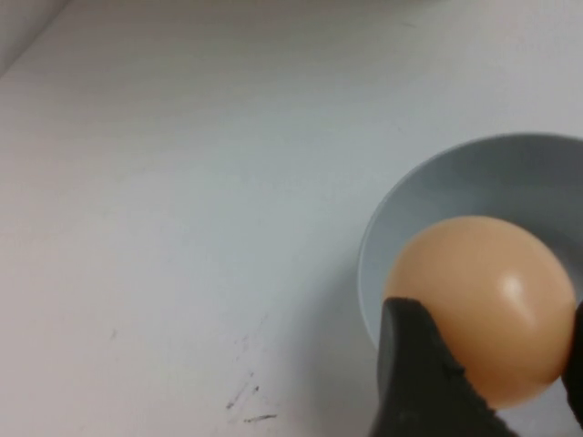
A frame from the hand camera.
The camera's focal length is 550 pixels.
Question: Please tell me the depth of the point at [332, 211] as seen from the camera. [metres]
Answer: The depth is 0.292 m.

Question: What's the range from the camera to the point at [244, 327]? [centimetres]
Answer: The camera is 27.2 cm from the point at [244, 327].

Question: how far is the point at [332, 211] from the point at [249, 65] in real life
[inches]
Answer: Just about 5.4 in.

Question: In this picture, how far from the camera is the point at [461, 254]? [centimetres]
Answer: The camera is 12.1 cm from the point at [461, 254].

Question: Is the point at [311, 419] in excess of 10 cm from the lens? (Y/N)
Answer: Y

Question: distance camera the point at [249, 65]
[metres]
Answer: About 0.371 m.

